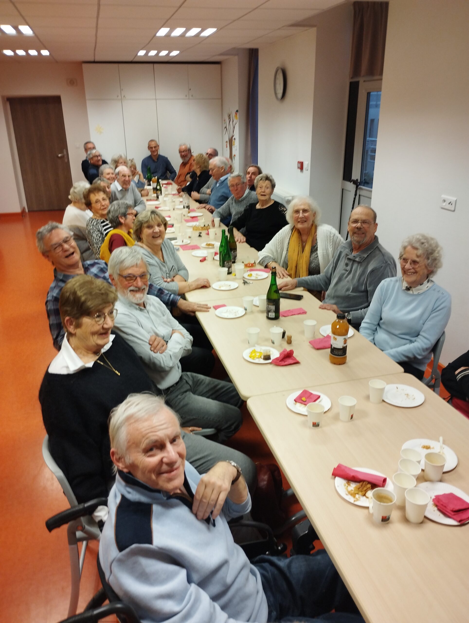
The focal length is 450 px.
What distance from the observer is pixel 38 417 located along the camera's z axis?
3250mm

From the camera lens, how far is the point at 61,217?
9578mm

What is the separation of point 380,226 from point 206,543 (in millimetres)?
3717

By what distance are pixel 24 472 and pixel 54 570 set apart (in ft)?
2.56

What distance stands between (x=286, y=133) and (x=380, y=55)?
1796 millimetres

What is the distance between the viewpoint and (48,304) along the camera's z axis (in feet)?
8.13

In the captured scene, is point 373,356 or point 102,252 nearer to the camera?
point 373,356

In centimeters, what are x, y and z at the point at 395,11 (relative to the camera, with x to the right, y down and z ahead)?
(133, -248, 376)

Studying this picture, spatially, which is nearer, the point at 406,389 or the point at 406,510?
the point at 406,510

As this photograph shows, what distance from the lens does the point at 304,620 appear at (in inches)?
52.9

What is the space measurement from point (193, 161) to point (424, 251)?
5368mm

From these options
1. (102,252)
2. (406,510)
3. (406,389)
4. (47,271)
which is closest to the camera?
(406,510)

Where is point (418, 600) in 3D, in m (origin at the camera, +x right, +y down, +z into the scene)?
(0.46, 0.72, 1.12)

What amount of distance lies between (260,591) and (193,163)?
22.3 ft

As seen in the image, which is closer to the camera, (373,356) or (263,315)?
(373,356)

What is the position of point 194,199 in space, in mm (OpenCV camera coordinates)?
(-571, -1621, 6566)

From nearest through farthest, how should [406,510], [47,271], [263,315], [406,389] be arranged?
[406,510], [406,389], [263,315], [47,271]

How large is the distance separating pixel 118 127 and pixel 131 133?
0.28 m

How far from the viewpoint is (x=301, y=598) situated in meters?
1.47

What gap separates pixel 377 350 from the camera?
2.35 metres

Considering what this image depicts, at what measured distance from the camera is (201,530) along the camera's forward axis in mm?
1240

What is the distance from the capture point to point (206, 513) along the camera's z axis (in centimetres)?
127

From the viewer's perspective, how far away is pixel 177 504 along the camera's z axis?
1235 mm
